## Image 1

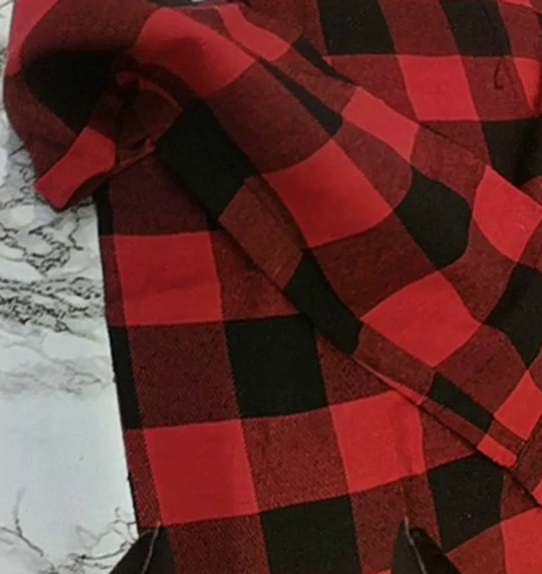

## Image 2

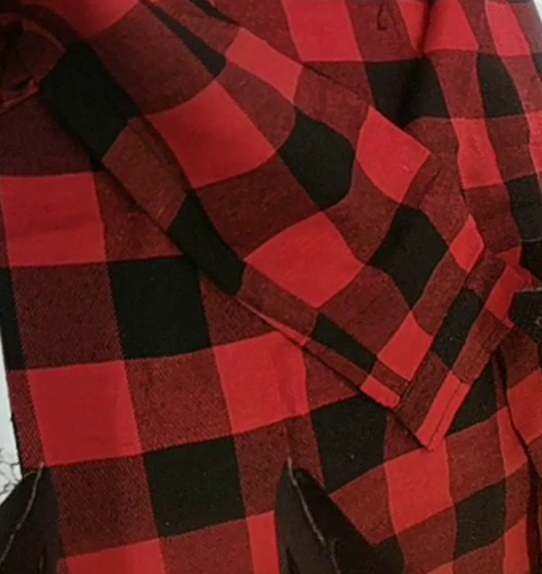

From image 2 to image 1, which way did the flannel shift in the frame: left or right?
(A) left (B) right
B
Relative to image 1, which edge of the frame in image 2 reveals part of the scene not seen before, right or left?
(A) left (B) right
B
